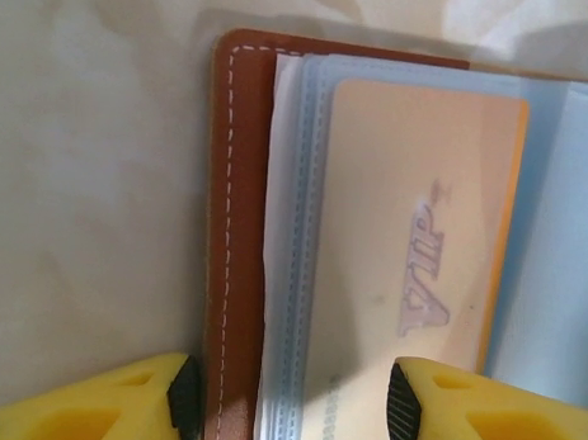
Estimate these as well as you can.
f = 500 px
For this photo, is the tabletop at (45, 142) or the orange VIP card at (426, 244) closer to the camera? tabletop
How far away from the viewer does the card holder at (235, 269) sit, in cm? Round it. 9
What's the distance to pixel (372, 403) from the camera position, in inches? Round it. 4
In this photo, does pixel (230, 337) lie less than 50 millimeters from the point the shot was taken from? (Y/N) N
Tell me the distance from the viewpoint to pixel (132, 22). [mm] 75
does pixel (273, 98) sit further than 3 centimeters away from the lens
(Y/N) Y
